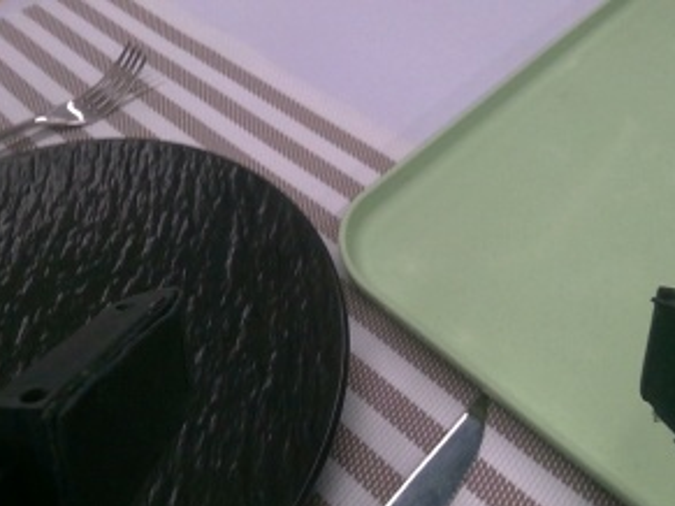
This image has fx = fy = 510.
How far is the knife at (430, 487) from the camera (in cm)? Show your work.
Actual span ~ 1.4 cm
Edges: (414, 474), (448, 502)
Span in pixels = sqrt((448 - 414)**2 + (502 - 474)**2) = 44 px
Distance = focal length * actual span / span in pixels = 510 * 1.4 / 44 = 16.2 cm
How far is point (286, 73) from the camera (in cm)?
29.1
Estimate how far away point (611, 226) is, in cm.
22.5
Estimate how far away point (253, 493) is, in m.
0.150
